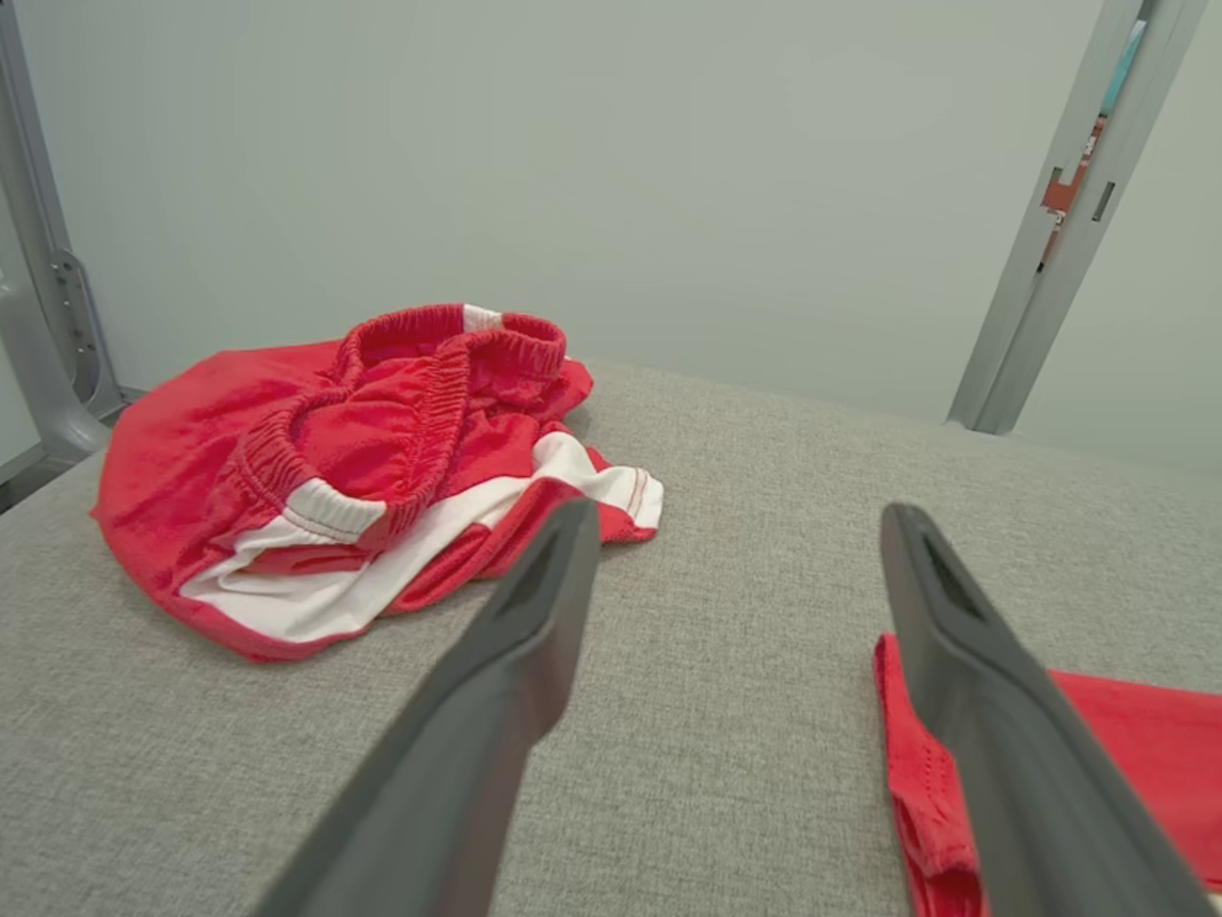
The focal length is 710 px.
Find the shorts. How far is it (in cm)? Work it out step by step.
Location: (355, 467)
Edge pixels: (115, 556), (590, 393)
Span in pixels = sqrt((590 - 115)**2 + (556 - 393)**2) = 502 px
True span ~ 18.4 cm
Distance = focal length * true span / span in pixels = 710 * 18.4 / 502 = 26.0 cm
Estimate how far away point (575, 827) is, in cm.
18.9
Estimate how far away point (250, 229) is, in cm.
71.0
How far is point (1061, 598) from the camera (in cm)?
29.9
